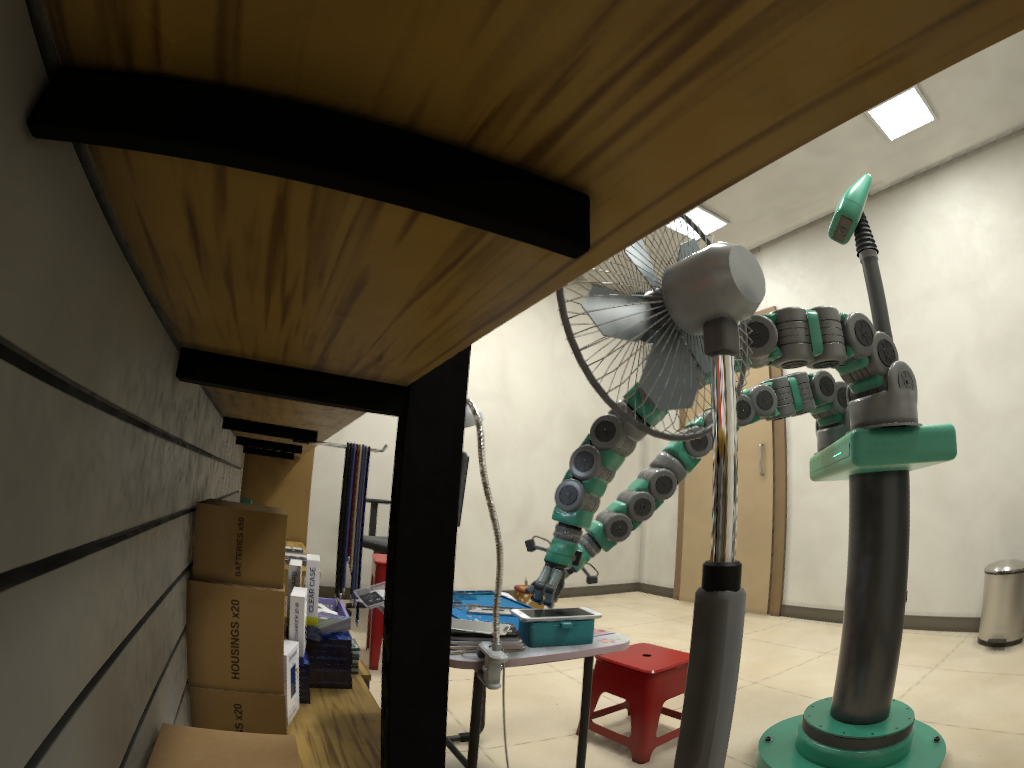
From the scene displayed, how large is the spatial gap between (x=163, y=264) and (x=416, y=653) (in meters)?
0.507

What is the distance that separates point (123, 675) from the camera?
0.951 feet

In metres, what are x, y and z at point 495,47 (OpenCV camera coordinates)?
(-0.005, -0.107, 0.136)

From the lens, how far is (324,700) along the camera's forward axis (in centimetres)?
104.6

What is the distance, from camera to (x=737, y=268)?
578mm

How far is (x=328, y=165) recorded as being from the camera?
159 mm

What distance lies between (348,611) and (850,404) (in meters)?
2.487

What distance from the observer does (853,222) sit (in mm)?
1143

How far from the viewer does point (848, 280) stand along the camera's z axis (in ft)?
8.640

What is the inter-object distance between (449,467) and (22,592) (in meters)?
0.500

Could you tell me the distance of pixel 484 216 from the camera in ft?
0.613

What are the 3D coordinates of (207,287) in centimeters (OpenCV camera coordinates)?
(-23.3, -7.4, 33.2)

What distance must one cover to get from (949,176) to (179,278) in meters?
3.442

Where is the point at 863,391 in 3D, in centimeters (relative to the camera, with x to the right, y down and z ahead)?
(76.6, 1.6, 91.3)

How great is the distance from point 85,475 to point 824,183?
133.83 inches

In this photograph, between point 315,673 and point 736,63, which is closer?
point 736,63

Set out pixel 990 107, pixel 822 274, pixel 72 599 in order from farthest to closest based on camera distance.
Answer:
pixel 822 274
pixel 990 107
pixel 72 599

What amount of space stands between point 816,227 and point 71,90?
368.2cm

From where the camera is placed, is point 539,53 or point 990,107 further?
point 990,107

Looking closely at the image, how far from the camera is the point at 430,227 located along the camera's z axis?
0.825 ft

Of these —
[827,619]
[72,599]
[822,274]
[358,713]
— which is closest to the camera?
[72,599]

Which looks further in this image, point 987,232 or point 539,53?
point 987,232

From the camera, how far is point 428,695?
0.544 metres
